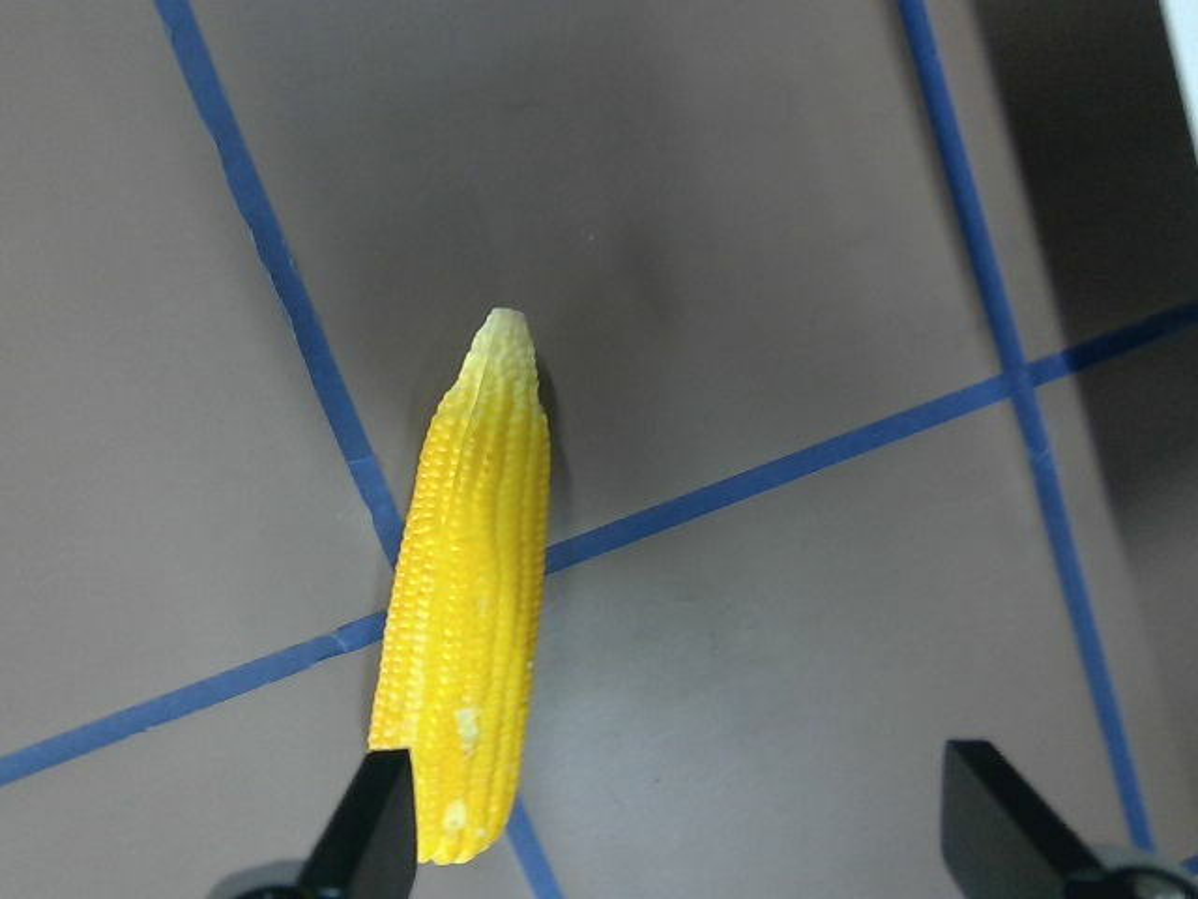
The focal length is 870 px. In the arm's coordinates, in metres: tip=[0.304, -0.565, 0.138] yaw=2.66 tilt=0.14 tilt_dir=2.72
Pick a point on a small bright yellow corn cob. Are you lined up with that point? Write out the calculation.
Small bright yellow corn cob: at (459, 641)
Spot straight below the gripper: (587, 577)
Gap right in the image ≈ -0.043 m
Gap up in the image ≈ -0.008 m
Image right, in the arm's axes = (cos(yaw), sin(yaw)) = (cos(2.66), sin(2.66)) = (-0.886, 0.463)
Image up, in the arm's axes = (-sin(yaw), cos(yaw)) = (-0.463, -0.886)
Move = gap right × image right + gap up × image up = -0.043 × (-0.886, 0.463) + (-0.008) × (-0.463, -0.886) = (0.042, -0.013) m
Goal = tip + move = (0.304, -0.565) + (0.042, -0.013) = (0.346, -0.578) m
Length of the move = √(0.042² + (-0.013)²) = 0.044 m
Lined up (within 0.02 m)? 0.044 ≥ 0.02, so no
